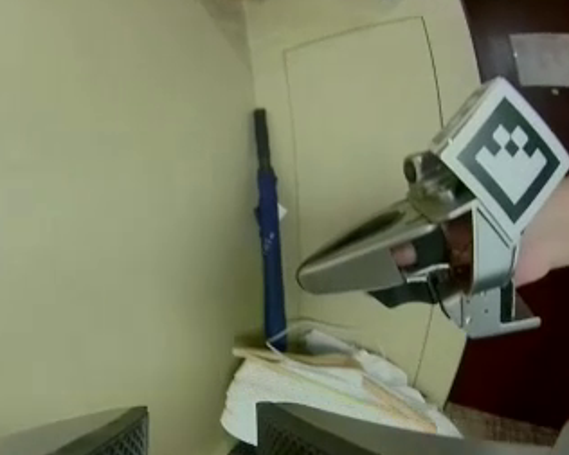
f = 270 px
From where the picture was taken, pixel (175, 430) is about 49 cm away.
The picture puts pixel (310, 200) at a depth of 76 cm.
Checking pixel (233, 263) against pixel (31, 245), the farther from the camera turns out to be pixel (233, 263).
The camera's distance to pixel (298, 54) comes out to 71 cm.
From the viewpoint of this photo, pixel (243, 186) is 72 cm away.
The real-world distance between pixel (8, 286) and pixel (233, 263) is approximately 50 cm.
